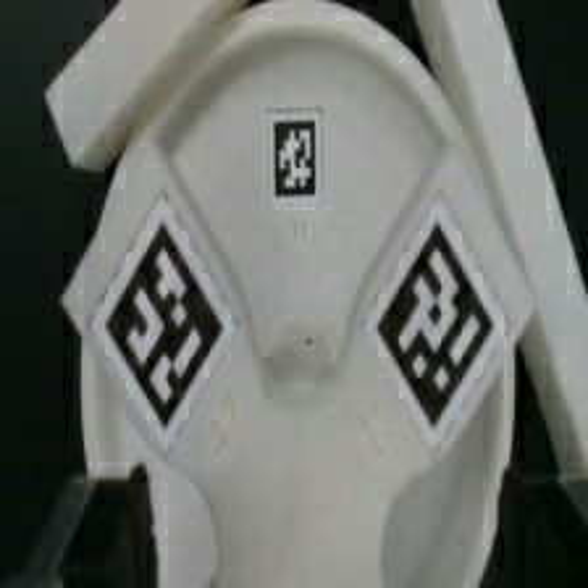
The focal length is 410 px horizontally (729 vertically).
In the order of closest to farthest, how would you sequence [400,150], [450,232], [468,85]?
[450,232]
[468,85]
[400,150]

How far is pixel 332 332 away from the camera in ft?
0.68

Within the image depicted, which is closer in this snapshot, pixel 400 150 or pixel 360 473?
pixel 360 473

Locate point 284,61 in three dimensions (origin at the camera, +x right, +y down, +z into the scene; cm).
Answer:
(-0.6, -6.1, 19.7)

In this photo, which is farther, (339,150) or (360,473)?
(339,150)

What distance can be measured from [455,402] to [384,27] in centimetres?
13.6

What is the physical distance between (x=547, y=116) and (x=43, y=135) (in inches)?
9.75

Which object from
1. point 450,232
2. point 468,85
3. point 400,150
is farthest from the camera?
point 400,150

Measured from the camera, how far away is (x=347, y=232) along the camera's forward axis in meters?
0.20

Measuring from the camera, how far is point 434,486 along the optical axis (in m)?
0.21

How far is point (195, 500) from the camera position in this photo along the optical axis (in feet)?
0.69

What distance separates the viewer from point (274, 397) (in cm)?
9.9

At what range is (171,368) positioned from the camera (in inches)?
3.80

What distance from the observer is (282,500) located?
0.10m

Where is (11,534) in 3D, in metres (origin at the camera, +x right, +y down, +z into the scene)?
(-0.149, 0.072, 0.215)

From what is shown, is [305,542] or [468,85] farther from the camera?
[468,85]

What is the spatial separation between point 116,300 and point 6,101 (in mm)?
157

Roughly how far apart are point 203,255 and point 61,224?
0.15 m

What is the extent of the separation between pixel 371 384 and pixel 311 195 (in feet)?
0.37

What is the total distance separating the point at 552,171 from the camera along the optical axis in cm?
20.6

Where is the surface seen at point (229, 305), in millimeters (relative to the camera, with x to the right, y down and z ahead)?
(-16, 2, 96)

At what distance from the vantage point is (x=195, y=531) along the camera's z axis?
0.695ft

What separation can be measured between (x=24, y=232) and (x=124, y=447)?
78mm
